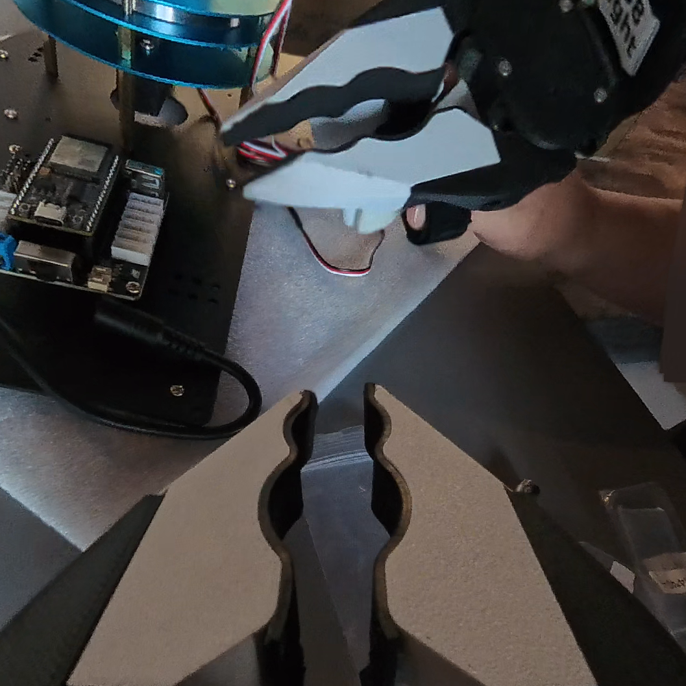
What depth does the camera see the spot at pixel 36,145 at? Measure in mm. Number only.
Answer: 264
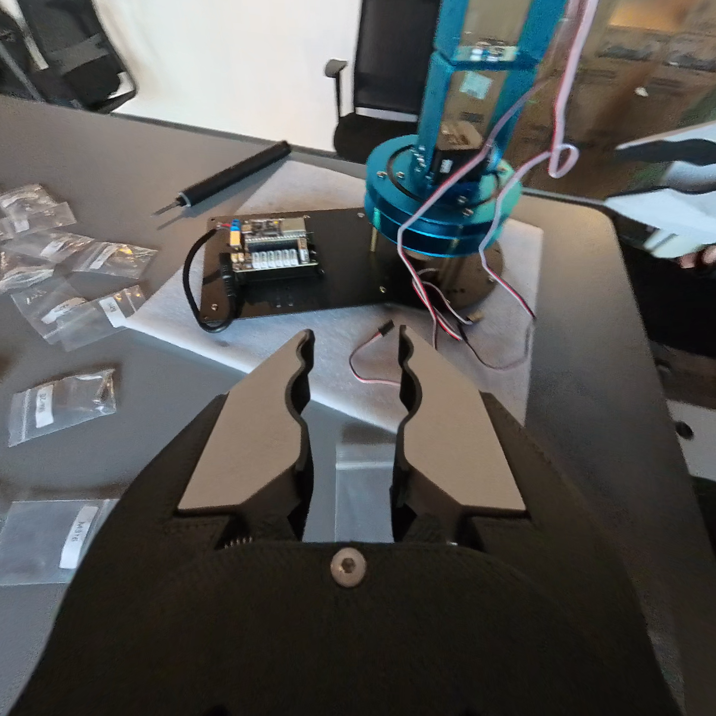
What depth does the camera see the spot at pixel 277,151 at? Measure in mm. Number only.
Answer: 369
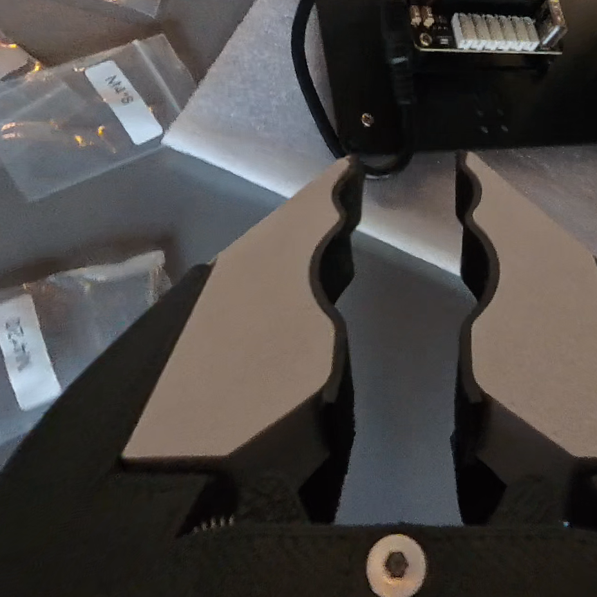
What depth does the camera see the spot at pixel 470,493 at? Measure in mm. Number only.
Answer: 179
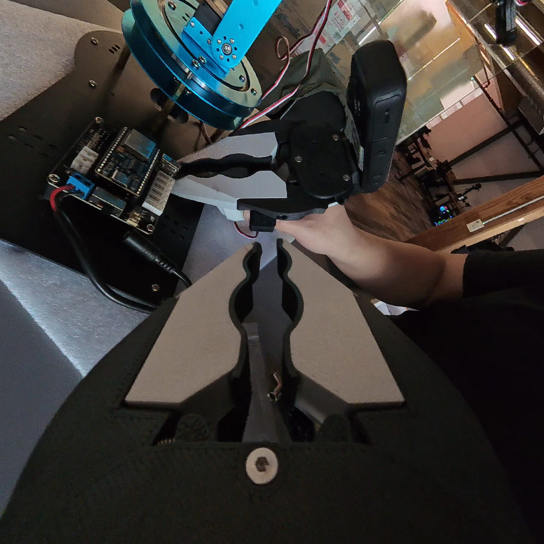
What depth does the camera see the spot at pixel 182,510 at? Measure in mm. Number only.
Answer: 45
